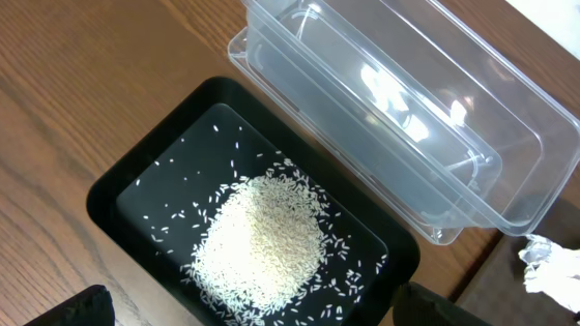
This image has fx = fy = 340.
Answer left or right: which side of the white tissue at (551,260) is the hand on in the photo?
left
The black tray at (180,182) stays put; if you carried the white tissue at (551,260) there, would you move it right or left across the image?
left
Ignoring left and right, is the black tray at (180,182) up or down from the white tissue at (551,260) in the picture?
up
